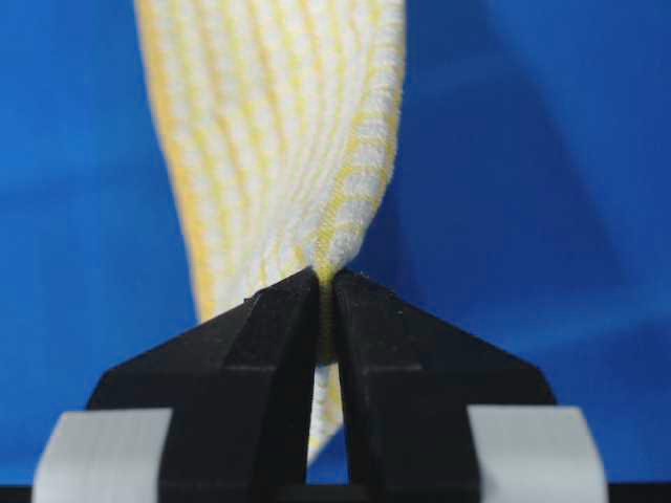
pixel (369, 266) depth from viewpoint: 29.1cm.
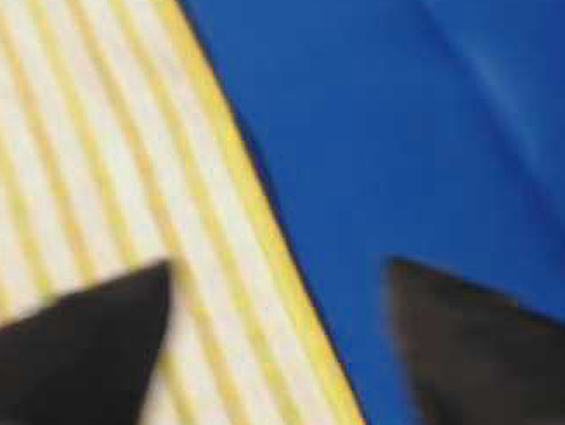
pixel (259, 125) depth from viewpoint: 36.5cm.
